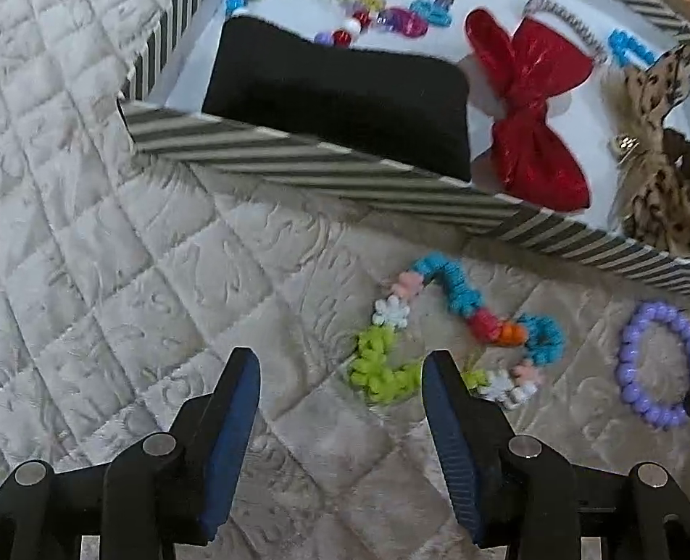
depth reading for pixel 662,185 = 18.6 cm
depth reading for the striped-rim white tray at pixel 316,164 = 14.9 cm
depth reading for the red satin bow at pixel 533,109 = 17.9 cm
